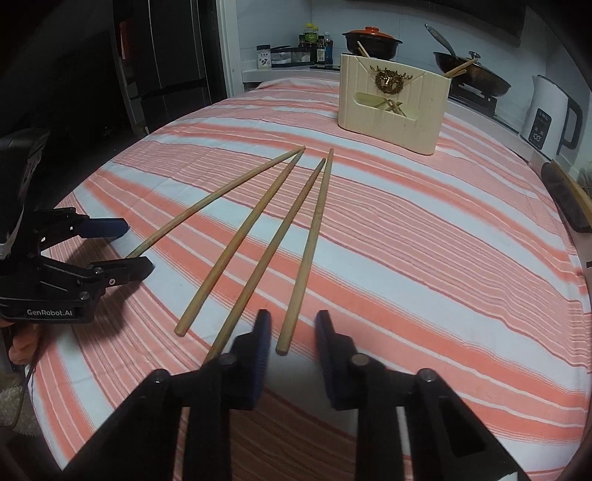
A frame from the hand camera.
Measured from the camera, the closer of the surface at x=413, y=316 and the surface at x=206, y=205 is the surface at x=413, y=316.
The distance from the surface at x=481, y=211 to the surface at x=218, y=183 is 29.1 centimeters.
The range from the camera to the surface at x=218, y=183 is 22.1 centimeters.
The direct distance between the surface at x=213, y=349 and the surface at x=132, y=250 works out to 12.6 centimeters.
